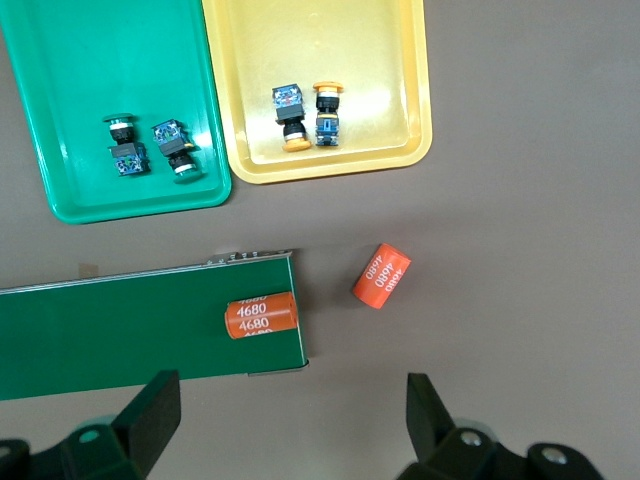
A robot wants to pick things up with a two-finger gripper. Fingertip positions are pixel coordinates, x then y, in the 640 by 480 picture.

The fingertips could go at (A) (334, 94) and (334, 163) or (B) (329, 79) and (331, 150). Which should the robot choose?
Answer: B

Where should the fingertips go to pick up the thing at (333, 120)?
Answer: [[308, 115], [345, 116]]

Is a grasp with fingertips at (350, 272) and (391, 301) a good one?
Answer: Yes

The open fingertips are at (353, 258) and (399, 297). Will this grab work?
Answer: Yes

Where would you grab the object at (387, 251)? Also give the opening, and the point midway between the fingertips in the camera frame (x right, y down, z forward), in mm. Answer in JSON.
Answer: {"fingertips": [[360, 262], [399, 285]], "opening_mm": 66, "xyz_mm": [81, 46, 548]}

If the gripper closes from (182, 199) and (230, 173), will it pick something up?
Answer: No

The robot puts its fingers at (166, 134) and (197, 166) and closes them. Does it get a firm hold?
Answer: No

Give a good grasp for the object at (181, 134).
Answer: [[163, 159], [201, 141]]

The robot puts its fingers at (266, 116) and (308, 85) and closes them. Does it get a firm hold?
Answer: Yes

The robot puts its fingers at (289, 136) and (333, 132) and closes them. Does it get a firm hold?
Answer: No

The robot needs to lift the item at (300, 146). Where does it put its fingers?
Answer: [[273, 123], [310, 120]]

